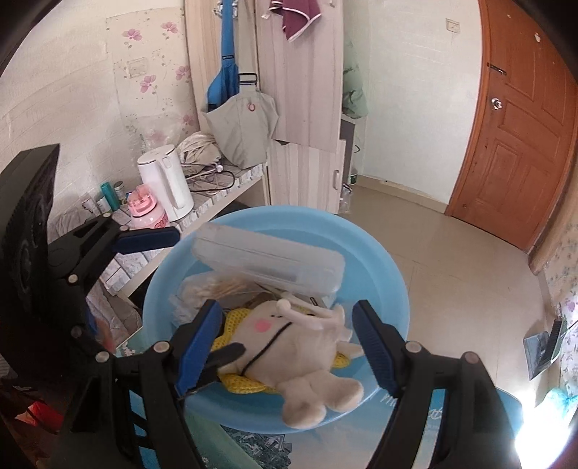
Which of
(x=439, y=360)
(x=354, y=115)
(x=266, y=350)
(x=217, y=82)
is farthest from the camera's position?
(x=354, y=115)

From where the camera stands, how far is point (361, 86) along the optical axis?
0.81m

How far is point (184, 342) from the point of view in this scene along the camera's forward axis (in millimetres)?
76

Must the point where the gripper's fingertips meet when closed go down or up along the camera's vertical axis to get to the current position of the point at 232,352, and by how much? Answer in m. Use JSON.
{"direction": "down", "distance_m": 0.022}

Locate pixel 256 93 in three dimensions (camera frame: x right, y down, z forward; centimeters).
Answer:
(-10.7, -54.2, 66.3)

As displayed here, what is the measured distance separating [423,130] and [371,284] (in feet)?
4.31

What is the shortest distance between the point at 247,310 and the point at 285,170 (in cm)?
87.0

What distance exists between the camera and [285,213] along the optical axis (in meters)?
0.28

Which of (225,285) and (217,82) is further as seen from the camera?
(217,82)

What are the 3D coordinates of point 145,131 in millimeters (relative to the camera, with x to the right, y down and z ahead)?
(-610, -484, 727)

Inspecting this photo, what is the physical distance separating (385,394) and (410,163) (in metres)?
1.42

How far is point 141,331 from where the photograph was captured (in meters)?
0.25

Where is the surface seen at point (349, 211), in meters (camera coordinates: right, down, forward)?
(0.381, -0.196, 1.295)

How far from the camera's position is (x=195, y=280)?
17.8 cm

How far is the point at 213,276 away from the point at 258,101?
0.74 metres

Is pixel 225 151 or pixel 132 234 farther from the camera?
pixel 225 151

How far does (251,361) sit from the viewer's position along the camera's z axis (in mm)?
126

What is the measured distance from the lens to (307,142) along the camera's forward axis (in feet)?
2.50

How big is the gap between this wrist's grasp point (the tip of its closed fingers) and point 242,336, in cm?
4.2

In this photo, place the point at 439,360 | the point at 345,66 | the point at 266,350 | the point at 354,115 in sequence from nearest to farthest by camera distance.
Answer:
the point at 439,360 → the point at 266,350 → the point at 345,66 → the point at 354,115

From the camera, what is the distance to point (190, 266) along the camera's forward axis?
24.3 cm

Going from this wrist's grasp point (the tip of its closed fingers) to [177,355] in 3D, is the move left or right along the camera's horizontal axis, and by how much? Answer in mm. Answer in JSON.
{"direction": "left", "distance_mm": 42}

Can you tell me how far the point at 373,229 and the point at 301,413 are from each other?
120.2 centimetres

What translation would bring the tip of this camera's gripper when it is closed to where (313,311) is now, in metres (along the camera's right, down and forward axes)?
(0.019, 0.014, 0.030)

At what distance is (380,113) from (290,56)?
0.81 metres

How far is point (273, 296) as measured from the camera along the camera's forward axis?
0.618 ft
